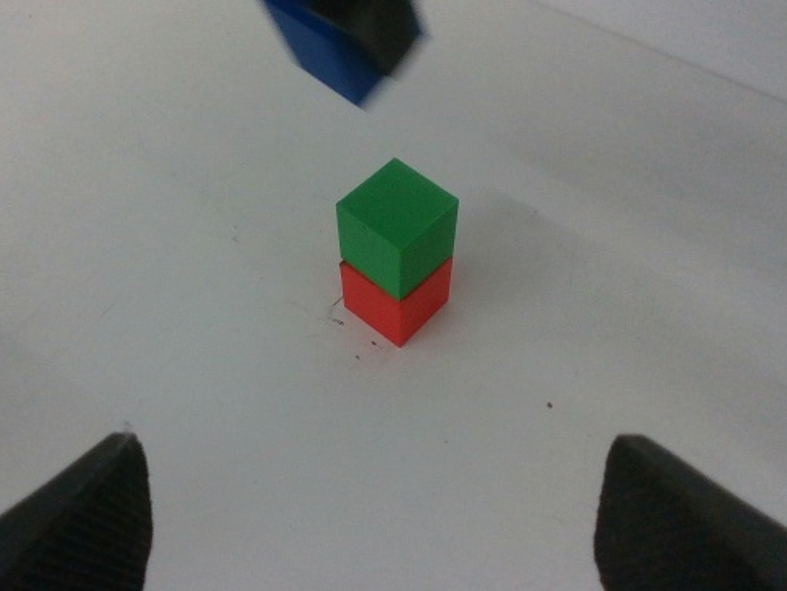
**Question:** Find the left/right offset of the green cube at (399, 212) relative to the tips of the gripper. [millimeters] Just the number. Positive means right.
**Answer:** +32

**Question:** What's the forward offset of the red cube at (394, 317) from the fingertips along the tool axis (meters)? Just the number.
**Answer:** 0.329

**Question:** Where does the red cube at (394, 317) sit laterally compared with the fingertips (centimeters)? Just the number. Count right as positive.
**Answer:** +3.3

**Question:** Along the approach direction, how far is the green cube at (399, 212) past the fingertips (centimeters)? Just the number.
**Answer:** 30.6

